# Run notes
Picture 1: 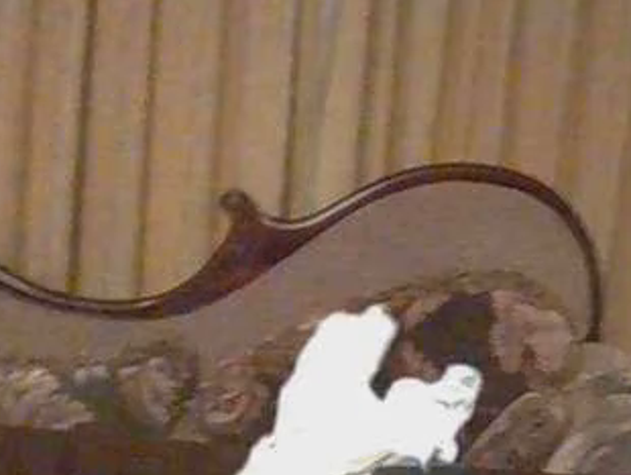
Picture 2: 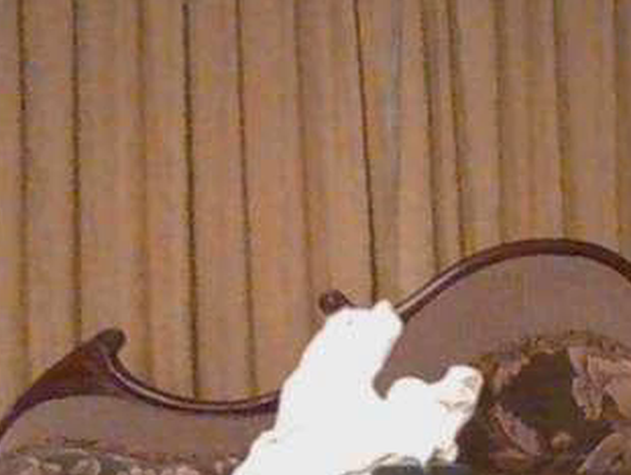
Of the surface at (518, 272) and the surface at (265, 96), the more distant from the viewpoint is the surface at (265, 96).
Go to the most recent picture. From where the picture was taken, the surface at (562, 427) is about 153 centimeters away.
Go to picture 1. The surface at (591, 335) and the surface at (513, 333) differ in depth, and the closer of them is the surface at (513, 333).
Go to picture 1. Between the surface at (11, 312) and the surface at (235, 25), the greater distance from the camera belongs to the surface at (235, 25).
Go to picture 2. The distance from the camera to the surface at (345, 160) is 244 centimeters.
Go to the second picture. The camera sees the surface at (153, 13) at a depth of 257 centimeters.
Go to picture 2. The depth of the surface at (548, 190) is 239 centimeters.
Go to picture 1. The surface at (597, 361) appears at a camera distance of 145 centimeters.
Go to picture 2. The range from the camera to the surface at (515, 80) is 243 centimeters.
